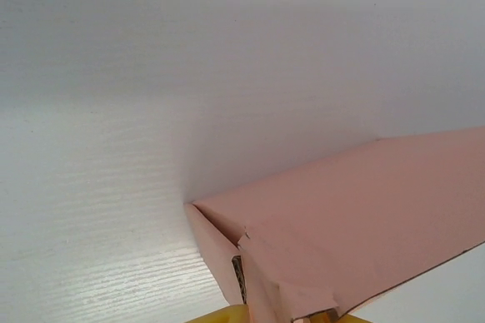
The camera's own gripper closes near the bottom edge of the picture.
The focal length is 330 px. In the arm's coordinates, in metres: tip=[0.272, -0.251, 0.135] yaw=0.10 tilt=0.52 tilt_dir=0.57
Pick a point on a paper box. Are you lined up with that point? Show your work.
Paper box: at (319, 236)
Where the gripper would land: (189, 227)
Gap right in the image ≈ 0.013 m
Gap up in the image ≈ 0.024 m, after correcting for the viewing angle (in raw pixels, the point is below the landing spot)
Image right, in the arm's axes = (cos(yaw), sin(yaw)) = (cos(0.10), sin(0.10)) = (0.995, 0.100)
Image up, in the arm's axes = (-sin(yaw), cos(yaw)) = (-0.100, 0.995)
Move = gap right × image right + gap up × image up = 0.013 × (0.995, 0.100) + 0.024 × (-0.100, 0.995) = (0.011, 0.025) m
Goal = tip + move = (0.272, -0.251) + (0.011, 0.025) = (0.283, -0.226) m
Length of the move = √(0.011² + 0.025²) = 0.027 m
Lined up (within 0.02 m)? 0.027 ≥ 0.02, so no
